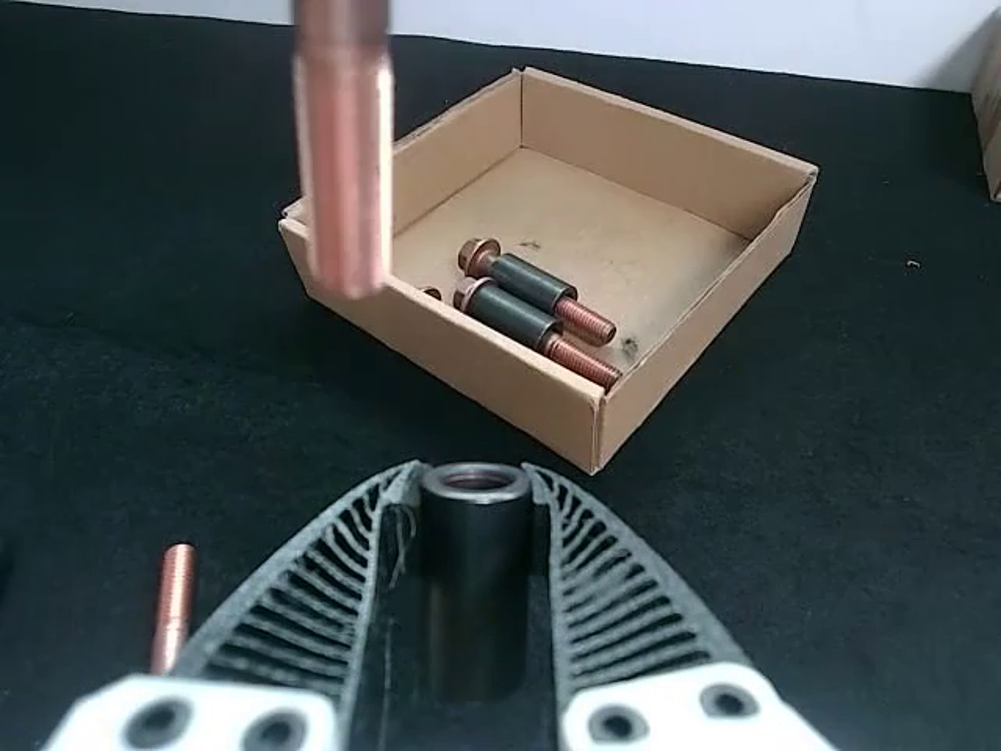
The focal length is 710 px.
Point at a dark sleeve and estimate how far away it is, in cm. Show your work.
Pixel: (473, 601)
Endpoints: (476, 462), (476, 700)
Span in pixels = 700 - 462 = 238 px
Physical span ≈ 4.0 cm
Distance from the camera = focal length × physical span / span in pixels = 710 × 4.0 / 238 = 11.9 cm
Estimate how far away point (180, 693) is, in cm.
7.5
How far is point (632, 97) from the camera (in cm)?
44.0
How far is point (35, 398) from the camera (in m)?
0.302
